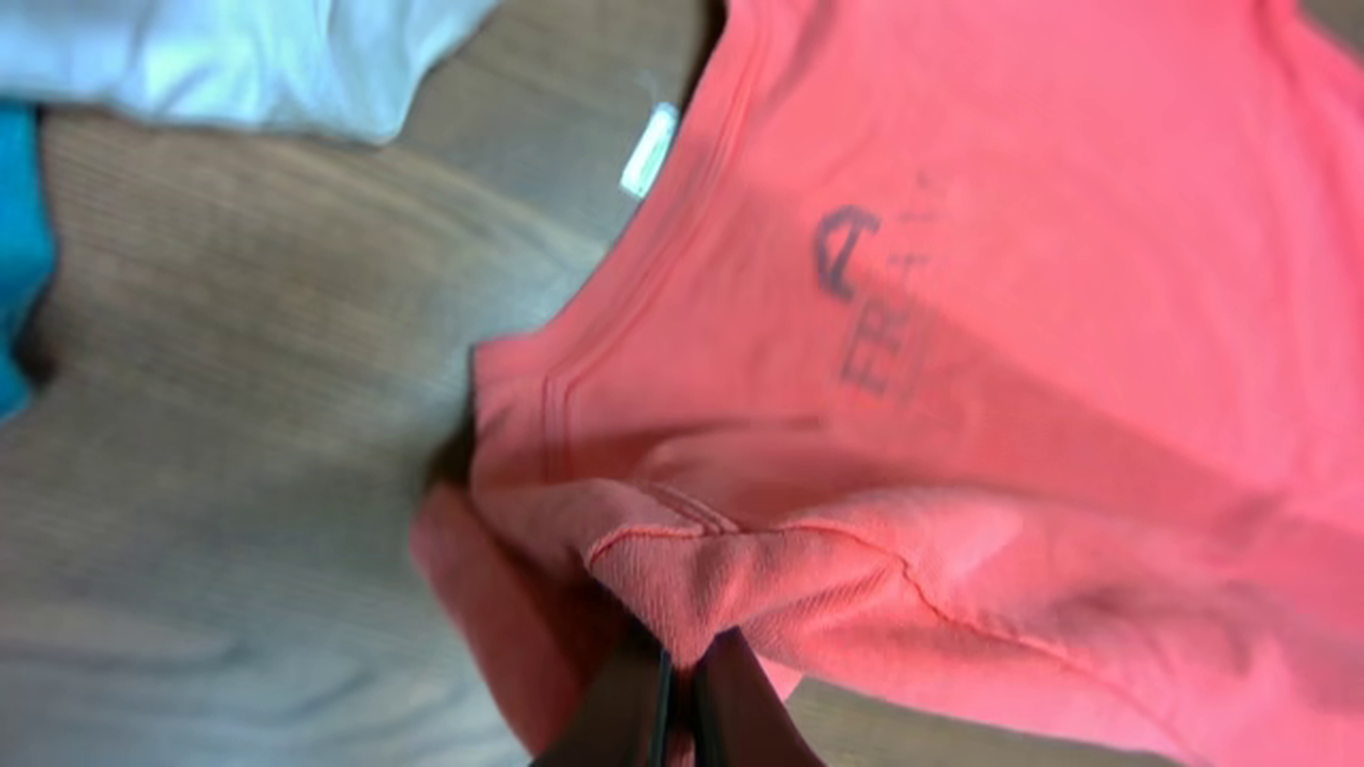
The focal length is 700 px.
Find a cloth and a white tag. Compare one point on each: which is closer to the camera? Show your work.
Cloth: pixel (926, 416), depth ≈ 29.4 cm
White tag: pixel (655, 141), depth ≈ 25.2 cm
Compare the depths: 25.2 < 29.4
Closer to the camera: white tag
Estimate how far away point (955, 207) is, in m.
0.297
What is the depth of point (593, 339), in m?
0.244
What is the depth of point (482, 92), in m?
0.231
